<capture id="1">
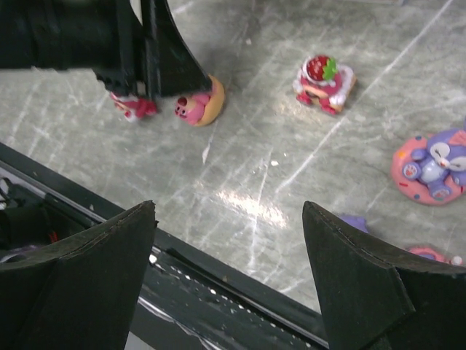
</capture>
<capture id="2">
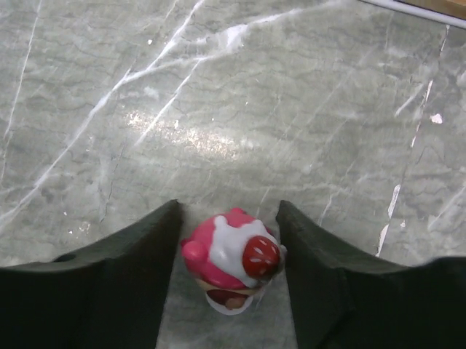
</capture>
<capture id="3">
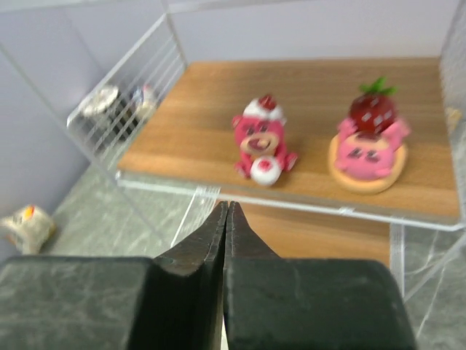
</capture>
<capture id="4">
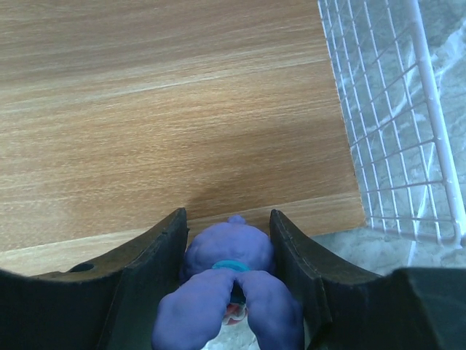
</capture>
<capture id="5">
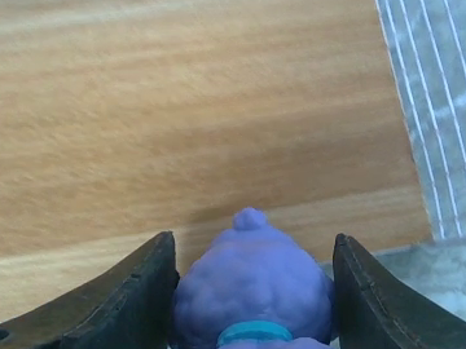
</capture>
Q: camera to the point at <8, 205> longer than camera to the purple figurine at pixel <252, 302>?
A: Yes.
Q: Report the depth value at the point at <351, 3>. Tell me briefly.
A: 7.0 in from the camera.
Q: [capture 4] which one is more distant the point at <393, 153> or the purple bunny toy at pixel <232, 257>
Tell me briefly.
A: Farther: the point at <393, 153>
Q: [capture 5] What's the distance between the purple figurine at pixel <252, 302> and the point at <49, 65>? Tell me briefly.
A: Estimated: 4.3 in.
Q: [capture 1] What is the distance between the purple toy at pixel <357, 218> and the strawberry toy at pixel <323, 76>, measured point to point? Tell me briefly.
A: The distance is about 5.6 in.
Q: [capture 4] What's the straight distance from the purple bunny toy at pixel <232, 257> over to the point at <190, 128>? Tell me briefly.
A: They're about 3.1 in apart.
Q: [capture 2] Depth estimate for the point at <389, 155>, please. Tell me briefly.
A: Close to 6.1 in.
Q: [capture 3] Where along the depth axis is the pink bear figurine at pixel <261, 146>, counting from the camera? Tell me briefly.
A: Somewhere near 8.1 in.
